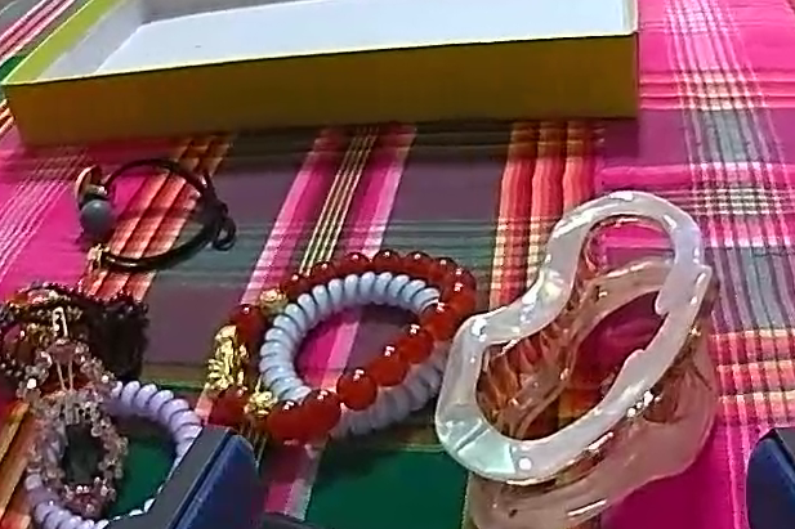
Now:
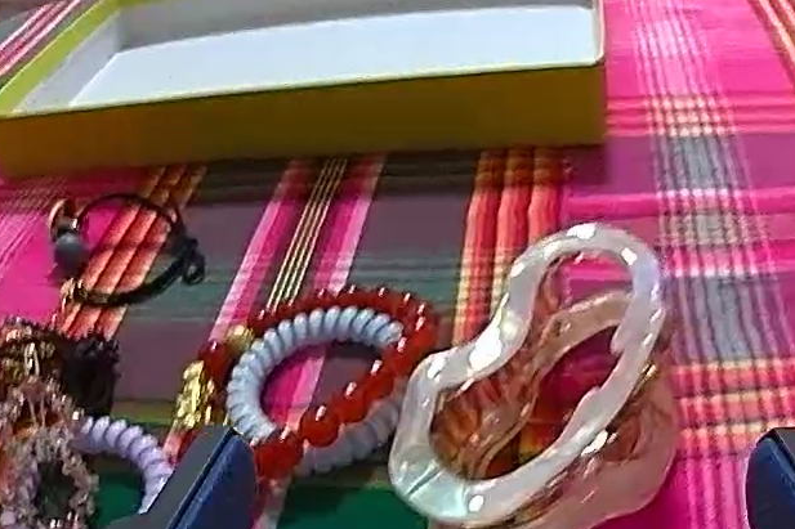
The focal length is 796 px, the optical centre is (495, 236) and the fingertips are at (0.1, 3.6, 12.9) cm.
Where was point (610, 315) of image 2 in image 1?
[648, 282]
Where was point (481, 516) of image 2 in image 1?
[526, 475]
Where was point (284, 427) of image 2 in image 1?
[320, 390]
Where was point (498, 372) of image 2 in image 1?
[539, 333]
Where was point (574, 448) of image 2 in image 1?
[618, 409]
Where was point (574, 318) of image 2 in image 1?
[612, 284]
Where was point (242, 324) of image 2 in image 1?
[275, 288]
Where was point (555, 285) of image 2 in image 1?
[594, 251]
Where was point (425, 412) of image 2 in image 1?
[472, 369]
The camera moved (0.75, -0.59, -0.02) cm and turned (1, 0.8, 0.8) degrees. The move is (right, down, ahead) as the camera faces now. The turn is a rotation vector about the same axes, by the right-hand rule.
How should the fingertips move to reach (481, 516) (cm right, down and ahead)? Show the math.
Match in image 1: (526, 475)
Lens distortion: too large to triangulate
Estimated depth ≈ 14.0 cm
Right of the camera ≈ -0.3 cm
Down from the camera ≈ 5.2 cm
From the fingertips = (right, down, depth) − fingertips = (-0.3, 5.2, 14.0) − (0.1, 3.6, 12.9) = (-0.4, 1.6, 1.1) cm
Between the fingers? maybe
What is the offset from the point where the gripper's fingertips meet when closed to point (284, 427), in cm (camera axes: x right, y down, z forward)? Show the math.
Match in image 1: (320, 390)
Lens distortion: too large to triangulate
Estimated depth ≈ 18.5 cm
Right of the camera ≈ -5.2 cm
Down from the camera ≈ 4.7 cm
From the fingertips = (right, down, depth) − fingertips = (-5.2, 4.7, 18.5) − (0.1, 3.6, 12.9) = (-5.3, 1.1, 5.6) cm
Between the fingers? no
